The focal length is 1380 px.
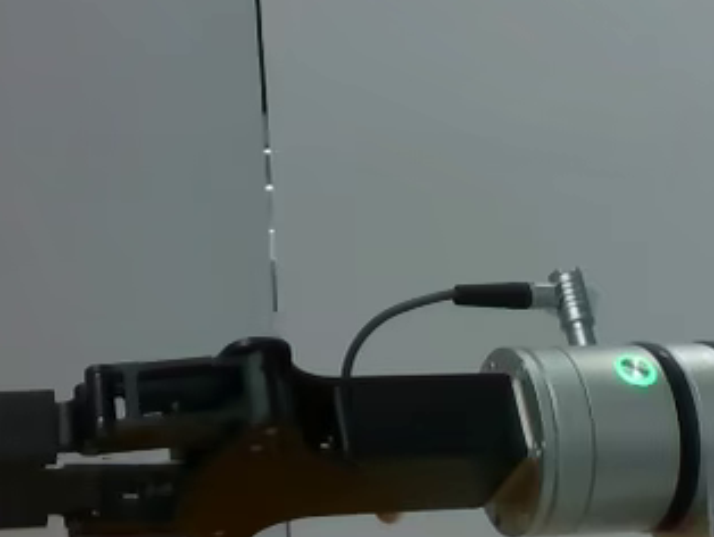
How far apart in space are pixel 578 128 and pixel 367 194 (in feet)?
0.461

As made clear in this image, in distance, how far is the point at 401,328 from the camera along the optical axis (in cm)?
87.2

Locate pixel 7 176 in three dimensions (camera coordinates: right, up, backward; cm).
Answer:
(-17.2, 4.5, -68.5)

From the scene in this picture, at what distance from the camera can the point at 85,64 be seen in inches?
29.57

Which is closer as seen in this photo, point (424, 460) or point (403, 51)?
point (424, 460)

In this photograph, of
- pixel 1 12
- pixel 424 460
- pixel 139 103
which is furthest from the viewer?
pixel 139 103

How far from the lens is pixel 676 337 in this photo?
31.86 inches

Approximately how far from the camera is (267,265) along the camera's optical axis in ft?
2.962

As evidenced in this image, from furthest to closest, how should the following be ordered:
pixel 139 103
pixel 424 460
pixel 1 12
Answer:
pixel 139 103, pixel 1 12, pixel 424 460

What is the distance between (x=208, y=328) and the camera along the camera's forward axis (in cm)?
83.4

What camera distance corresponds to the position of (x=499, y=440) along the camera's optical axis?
0.387m

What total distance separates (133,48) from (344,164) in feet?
0.545

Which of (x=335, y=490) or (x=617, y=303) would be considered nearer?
(x=335, y=490)

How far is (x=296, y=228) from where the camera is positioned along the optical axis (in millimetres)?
903

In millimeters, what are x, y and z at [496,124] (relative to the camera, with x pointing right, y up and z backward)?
(86, 89, -856)

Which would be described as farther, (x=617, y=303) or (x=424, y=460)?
(x=617, y=303)

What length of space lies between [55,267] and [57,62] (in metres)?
0.109

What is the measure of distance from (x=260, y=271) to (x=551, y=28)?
23.8 centimetres

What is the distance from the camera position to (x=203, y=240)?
83.9cm

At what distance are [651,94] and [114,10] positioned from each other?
314 mm

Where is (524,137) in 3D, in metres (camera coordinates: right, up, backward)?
(0.102, 0.080, -0.849)

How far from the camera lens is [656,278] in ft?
2.670
